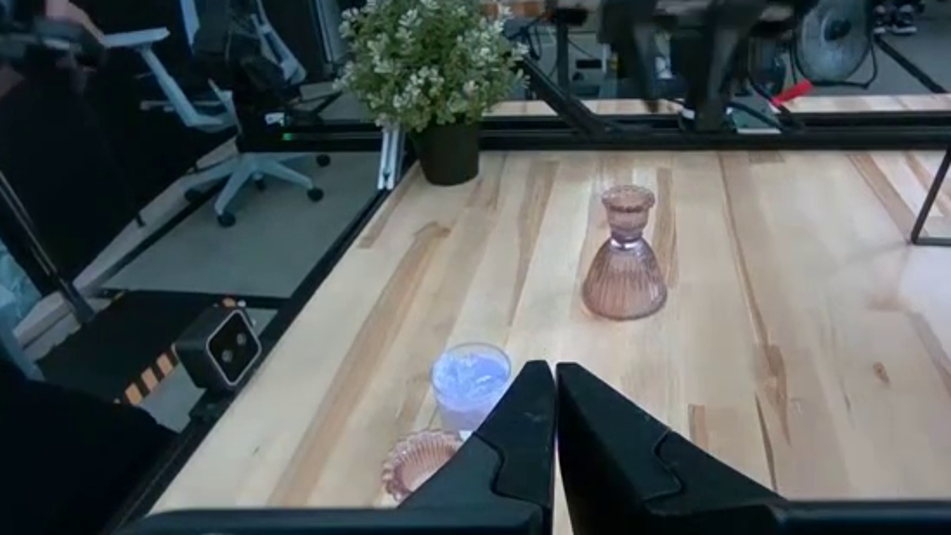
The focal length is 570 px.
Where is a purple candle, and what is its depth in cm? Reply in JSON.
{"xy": [472, 380], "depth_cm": 36.0}
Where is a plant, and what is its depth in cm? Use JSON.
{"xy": [421, 66], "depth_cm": 53.5}
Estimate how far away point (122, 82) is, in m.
2.333
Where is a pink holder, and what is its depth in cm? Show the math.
Location: (626, 257)
Endpoints: (623, 184), (623, 319)
Size in pixels = 319 - 184 = 135 px
Physical size ~ 10.3 cm
Depth = focal length * physical size / size in pixels = 570 * 10.3 / 135 = 43.5 cm
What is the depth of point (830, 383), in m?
0.376
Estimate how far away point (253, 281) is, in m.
2.053
